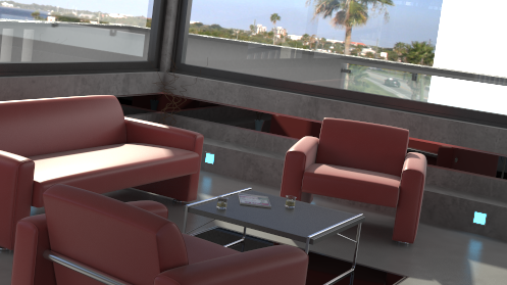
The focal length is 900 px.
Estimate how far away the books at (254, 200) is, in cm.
682.7
